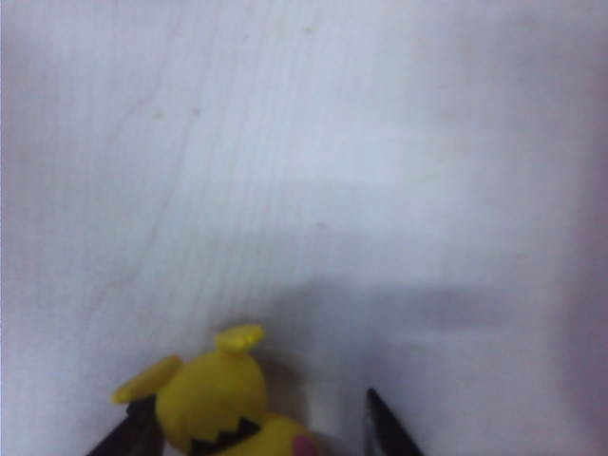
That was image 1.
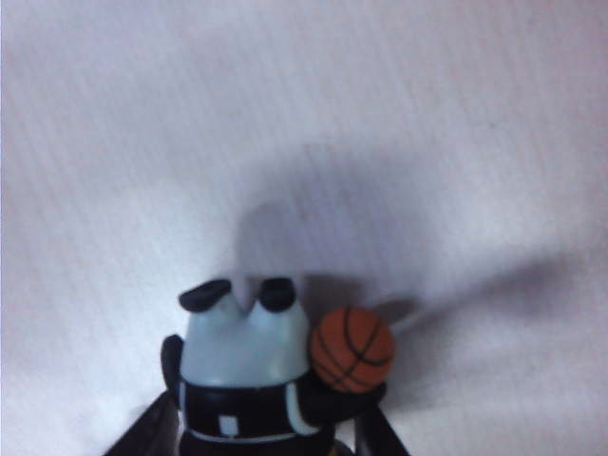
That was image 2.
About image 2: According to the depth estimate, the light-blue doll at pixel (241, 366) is 78 millimetres from the camera.
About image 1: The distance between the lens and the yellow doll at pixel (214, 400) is 89 millimetres.
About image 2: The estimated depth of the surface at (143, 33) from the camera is 82 millimetres.
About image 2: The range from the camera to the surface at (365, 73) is 79 millimetres.
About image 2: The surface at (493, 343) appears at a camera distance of 96 millimetres.
